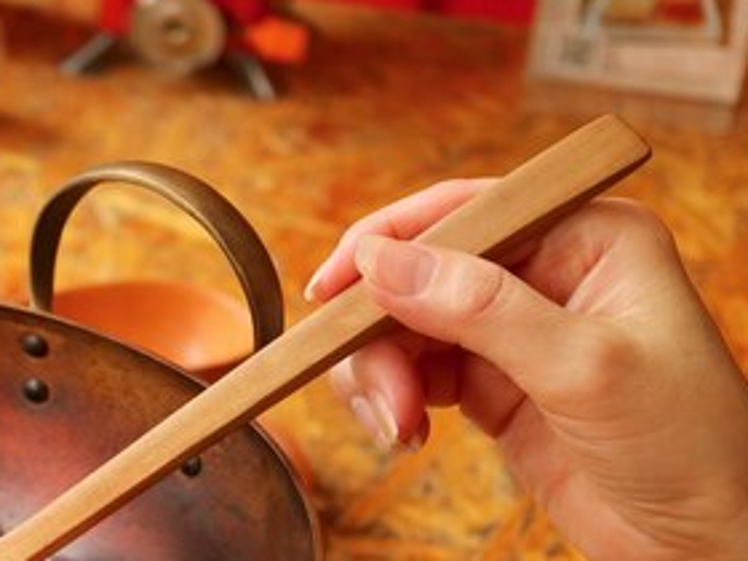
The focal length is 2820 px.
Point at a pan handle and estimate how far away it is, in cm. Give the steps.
Location: (196, 209)
Edge pixels: (46, 204), (273, 263)
Size in pixels = sqrt((273 - 46)^2 + (263 - 204)^2) = 235 px
Physical size ≈ 5.0 cm
Distance = focal length * physical size / size in pixels = 2820 * 5.0 / 235 = 60.0 cm
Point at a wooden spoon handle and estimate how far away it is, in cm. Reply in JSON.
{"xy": [324, 340], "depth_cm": 58.7}
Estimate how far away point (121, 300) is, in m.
0.786
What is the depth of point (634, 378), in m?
0.582
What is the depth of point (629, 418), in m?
0.589
